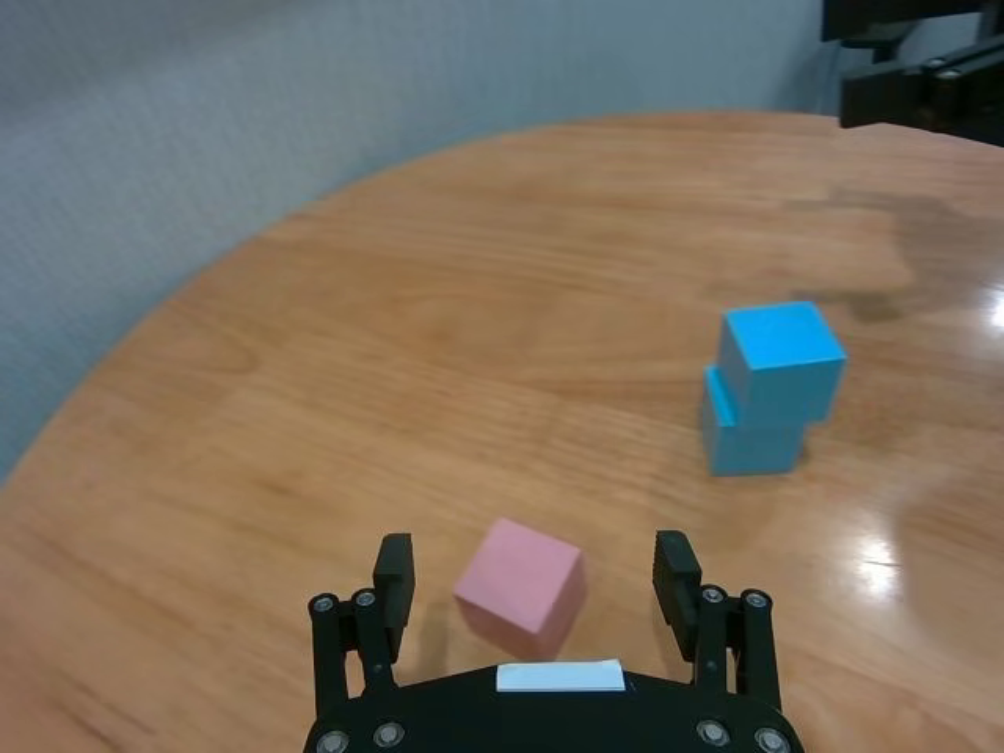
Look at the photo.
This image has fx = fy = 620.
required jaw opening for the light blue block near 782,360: 1.6 inches
